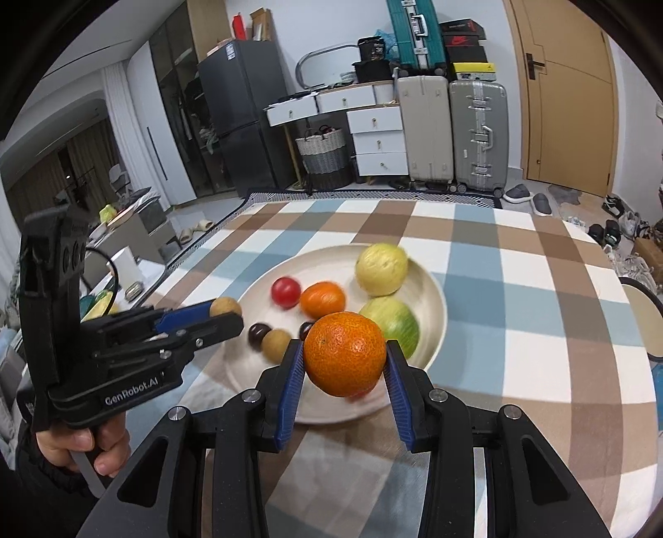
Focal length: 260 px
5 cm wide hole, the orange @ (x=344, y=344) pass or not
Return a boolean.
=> true
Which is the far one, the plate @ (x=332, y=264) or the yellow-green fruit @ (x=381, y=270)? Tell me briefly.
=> The more distant is the plate.
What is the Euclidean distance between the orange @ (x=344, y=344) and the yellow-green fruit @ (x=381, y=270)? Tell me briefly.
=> Around 13.2 cm, point to point.
